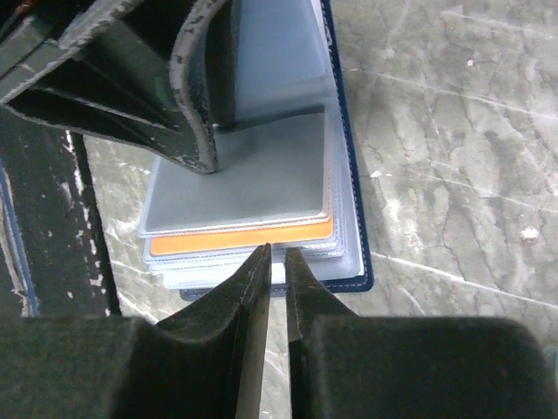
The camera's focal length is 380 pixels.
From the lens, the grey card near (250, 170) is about 16 centimetres away.
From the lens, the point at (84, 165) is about 23 centimetres away.
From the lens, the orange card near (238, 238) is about 15 centimetres away.
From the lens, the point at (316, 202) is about 15 centimetres away.
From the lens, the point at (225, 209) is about 16 centimetres away.
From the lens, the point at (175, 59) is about 9 centimetres away.
